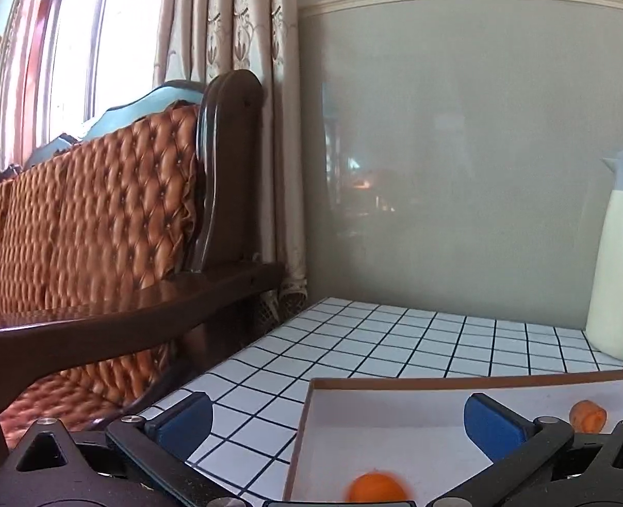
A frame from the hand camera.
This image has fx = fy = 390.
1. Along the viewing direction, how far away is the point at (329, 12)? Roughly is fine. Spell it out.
sixty-two centimetres
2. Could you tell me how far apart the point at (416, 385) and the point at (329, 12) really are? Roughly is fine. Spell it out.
sixty-six centimetres
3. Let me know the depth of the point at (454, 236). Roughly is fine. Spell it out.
fifty-nine centimetres
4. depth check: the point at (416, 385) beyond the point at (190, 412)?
yes
